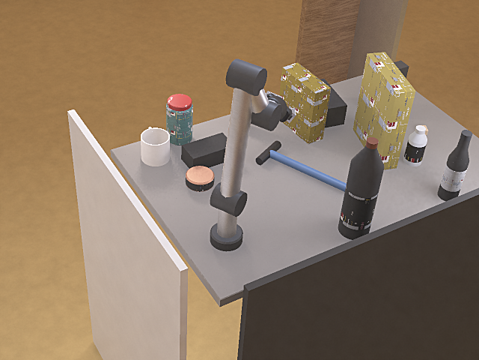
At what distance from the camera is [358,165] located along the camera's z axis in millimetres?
1905

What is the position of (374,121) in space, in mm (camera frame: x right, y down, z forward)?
(414, -180, 2273)

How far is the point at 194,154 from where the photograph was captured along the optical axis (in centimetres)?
221.0

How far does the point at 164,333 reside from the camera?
1950mm

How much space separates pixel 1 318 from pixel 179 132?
45.92 inches

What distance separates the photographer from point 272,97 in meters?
1.876

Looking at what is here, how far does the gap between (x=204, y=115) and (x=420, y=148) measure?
189.9 cm

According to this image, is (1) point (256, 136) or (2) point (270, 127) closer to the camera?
(2) point (270, 127)

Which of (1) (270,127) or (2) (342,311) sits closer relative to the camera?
(1) (270,127)

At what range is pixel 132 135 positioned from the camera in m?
3.825

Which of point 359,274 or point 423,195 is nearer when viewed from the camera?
point 359,274

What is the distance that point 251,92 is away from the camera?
1.710m

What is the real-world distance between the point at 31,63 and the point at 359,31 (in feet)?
6.185

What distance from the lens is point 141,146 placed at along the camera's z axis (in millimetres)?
2224

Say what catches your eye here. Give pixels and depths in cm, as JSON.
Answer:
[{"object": "box", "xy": [384, 107], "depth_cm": 219.5}, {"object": "bottle", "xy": [455, 169], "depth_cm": 211.7}]

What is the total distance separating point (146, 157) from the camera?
2.231m

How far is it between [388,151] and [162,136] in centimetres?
68.7

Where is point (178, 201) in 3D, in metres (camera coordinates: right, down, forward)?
(-0.175, 0.061, 2.128)
